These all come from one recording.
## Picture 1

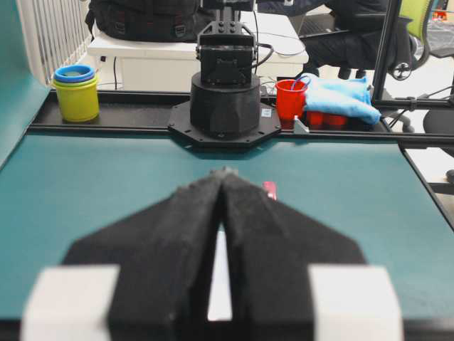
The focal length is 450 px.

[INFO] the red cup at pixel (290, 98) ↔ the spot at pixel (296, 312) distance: 81.8 cm
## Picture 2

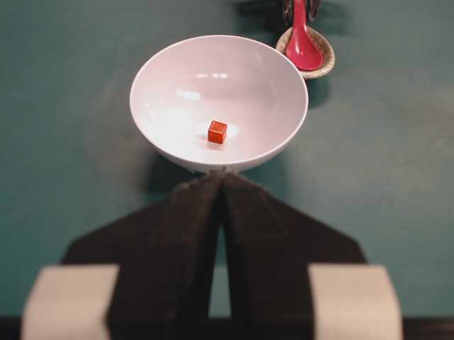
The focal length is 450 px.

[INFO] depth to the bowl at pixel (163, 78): 41.9 cm
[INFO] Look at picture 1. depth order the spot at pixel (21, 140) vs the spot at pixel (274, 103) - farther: the spot at pixel (274, 103)
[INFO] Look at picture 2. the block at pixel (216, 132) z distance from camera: 40.9 cm
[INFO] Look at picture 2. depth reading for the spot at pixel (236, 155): 41.1 cm
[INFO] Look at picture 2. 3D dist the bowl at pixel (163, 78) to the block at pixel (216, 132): 7.1 cm
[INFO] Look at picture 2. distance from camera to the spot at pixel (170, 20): 54.1 cm
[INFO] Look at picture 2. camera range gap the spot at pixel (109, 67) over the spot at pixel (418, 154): 6.7 cm
